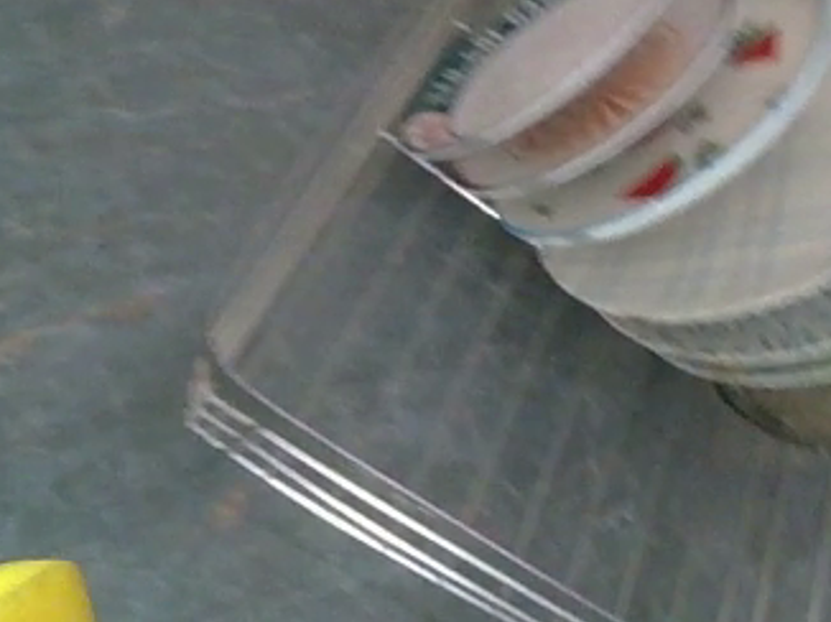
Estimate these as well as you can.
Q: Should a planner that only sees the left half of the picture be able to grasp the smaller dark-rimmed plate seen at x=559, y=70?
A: no
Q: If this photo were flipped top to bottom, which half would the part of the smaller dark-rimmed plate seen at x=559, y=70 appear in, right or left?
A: right
